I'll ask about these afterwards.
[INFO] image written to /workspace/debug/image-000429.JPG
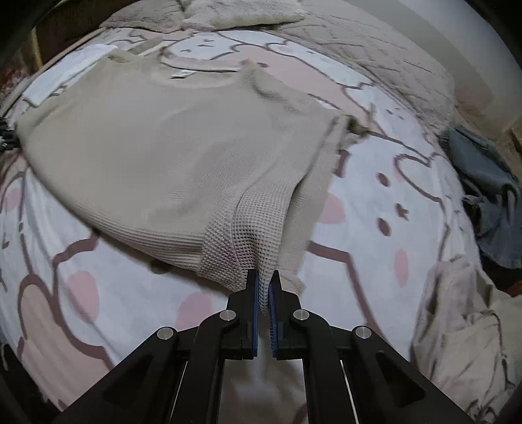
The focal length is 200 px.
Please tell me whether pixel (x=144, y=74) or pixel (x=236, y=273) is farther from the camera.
pixel (x=144, y=74)
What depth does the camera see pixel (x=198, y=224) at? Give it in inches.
6
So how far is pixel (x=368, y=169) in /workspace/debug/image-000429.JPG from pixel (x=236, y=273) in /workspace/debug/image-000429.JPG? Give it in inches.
9
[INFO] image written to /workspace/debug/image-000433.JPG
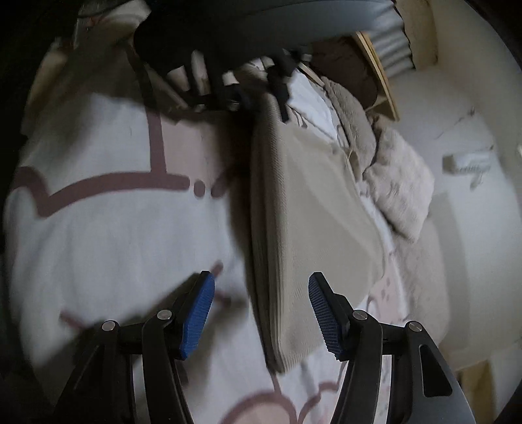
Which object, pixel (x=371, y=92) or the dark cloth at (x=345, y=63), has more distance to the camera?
pixel (x=371, y=92)
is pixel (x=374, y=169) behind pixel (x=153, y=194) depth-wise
Yes
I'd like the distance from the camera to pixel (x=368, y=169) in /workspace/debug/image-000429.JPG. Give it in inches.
10
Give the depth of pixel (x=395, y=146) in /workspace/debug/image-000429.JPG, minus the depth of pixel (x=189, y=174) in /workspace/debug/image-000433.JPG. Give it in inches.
6
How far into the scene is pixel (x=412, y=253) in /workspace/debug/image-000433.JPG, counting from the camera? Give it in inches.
26
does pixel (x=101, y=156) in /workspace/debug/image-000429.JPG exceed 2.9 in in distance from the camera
Yes
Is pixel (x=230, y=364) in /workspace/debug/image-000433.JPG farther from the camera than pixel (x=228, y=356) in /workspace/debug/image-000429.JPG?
Yes
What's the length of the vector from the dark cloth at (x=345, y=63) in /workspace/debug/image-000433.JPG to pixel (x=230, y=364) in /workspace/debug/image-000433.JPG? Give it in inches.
37
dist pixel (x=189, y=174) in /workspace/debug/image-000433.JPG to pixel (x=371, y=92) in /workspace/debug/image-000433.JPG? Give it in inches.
42
